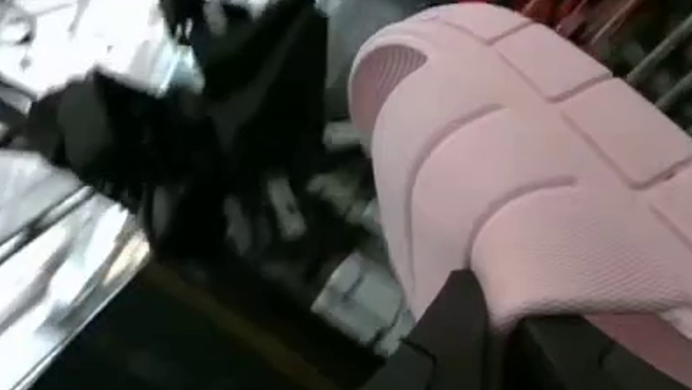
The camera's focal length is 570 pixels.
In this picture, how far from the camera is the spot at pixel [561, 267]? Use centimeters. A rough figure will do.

9 cm.

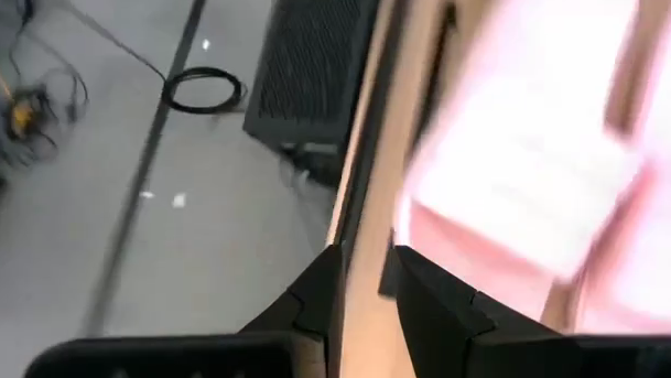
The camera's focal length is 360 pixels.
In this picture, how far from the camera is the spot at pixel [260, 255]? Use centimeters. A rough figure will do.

129 cm.

